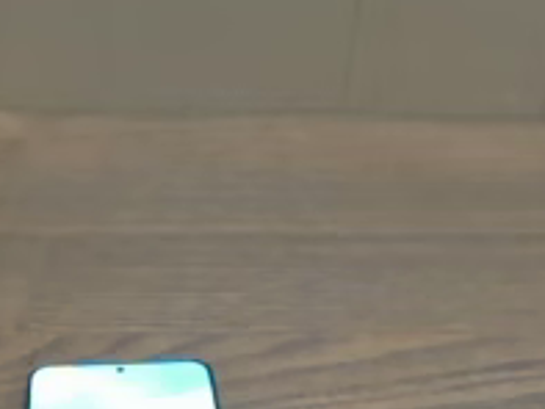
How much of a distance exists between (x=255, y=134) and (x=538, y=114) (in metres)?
0.209

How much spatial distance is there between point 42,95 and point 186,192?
0.149 m

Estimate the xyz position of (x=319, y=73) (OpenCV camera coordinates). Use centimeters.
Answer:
(3.0, -9.0, 62.9)

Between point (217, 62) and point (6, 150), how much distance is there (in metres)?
0.156

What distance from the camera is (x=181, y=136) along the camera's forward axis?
0.593 meters

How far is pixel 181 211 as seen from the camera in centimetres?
50.5

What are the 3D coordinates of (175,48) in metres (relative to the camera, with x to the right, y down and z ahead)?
(-0.067, -0.105, 0.606)

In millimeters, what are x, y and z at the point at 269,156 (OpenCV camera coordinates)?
(-4, -30, 578)

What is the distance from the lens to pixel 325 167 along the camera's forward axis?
0.568 meters

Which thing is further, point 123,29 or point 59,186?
point 123,29

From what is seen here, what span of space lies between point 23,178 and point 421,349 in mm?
255

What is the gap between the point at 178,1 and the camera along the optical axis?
1.941 ft

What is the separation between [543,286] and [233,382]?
17.9 cm

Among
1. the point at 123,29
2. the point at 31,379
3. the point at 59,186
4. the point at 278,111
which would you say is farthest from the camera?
the point at 278,111

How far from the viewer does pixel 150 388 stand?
1.166 ft

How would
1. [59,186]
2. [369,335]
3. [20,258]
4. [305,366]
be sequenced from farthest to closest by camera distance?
[59,186] → [20,258] → [369,335] → [305,366]

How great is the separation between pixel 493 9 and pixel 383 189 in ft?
0.547

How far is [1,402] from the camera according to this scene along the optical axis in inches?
13.82

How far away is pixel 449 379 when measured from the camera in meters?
0.394

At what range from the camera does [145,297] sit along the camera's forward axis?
42.7cm

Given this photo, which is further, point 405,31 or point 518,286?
point 405,31

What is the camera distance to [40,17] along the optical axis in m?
0.582

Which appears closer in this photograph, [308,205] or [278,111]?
[308,205]
